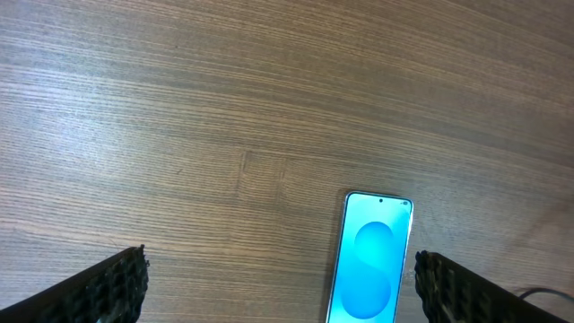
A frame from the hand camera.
> Estimate depth: the point at column 94, row 144. Answer in a sentence.
The depth at the point at column 94, row 144 is 23.6 cm.
> Estimate depth: the point at column 213, row 280. Answer in a sentence.
The depth at the point at column 213, row 280 is 25.7 cm.
> Estimate depth: the point at column 187, row 25. Answer in a sentence.
The depth at the point at column 187, row 25 is 24.9 cm.
> Estimate depth: the point at column 297, row 19. Answer in a sentence.
The depth at the point at column 297, row 19 is 26.7 cm.
> Estimate depth: the point at column 372, row 152. Answer in a sentence.
The depth at the point at column 372, row 152 is 28.5 cm.
